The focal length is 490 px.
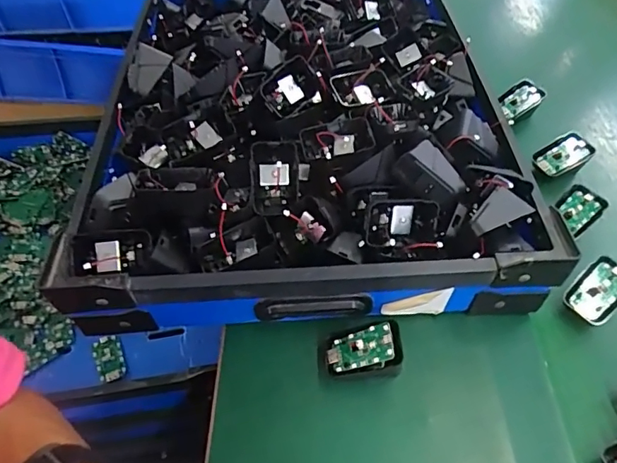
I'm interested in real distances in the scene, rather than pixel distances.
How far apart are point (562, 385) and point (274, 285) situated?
280 mm

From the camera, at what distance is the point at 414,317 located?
467mm

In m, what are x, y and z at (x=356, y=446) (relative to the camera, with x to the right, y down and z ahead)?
(0.039, 0.174, 0.398)

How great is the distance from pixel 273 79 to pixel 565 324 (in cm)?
38.6

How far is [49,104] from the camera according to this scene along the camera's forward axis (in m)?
1.224

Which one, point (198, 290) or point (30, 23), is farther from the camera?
point (30, 23)

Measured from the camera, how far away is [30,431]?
1.070ft

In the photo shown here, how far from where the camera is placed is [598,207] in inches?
21.21

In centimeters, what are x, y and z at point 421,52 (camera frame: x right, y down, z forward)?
(14.0, -22.1, 59.6)

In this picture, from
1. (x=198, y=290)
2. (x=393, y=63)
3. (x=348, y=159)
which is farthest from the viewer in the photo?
(x=393, y=63)

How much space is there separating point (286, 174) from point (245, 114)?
0.282 ft

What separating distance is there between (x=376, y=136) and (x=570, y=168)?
0.961ft

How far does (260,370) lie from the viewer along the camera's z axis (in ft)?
1.433

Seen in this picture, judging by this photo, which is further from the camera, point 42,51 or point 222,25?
point 42,51

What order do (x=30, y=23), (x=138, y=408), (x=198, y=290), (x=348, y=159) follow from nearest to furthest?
(x=198, y=290), (x=348, y=159), (x=138, y=408), (x=30, y=23)

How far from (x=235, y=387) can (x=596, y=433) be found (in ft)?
1.040

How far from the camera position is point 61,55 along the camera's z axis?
3.539 ft

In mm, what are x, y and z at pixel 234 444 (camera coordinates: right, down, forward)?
(-59, 172, 400)

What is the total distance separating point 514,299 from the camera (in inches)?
17.78

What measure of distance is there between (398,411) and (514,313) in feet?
0.520

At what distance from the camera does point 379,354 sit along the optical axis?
0.410 meters

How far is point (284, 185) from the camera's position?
47.2 cm

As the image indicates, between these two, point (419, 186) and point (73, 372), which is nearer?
point (419, 186)
